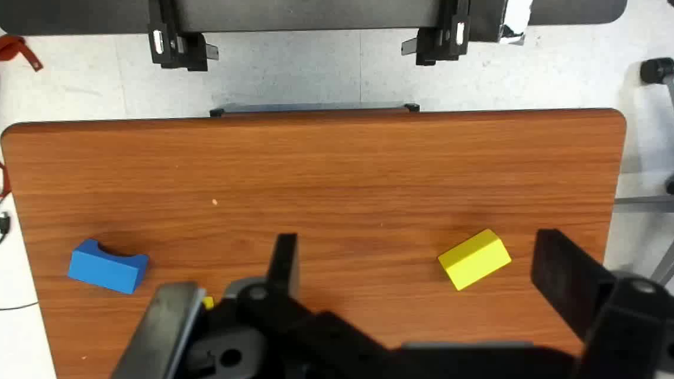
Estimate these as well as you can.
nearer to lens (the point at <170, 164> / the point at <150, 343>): point at <150, 343>
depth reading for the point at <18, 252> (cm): 117.1
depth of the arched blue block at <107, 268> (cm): 40.6
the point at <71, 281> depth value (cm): 43.9
